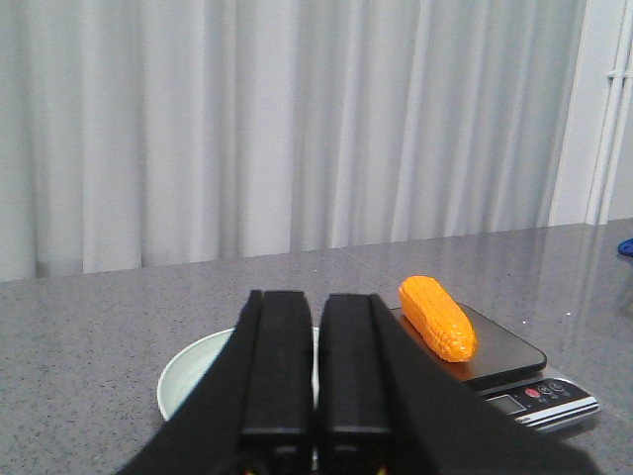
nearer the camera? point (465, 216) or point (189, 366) point (189, 366)
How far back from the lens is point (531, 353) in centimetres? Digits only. 46.7
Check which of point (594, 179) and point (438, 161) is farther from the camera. point (594, 179)
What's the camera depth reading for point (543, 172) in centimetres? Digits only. 110.6
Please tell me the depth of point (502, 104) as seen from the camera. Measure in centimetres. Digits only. 99.0
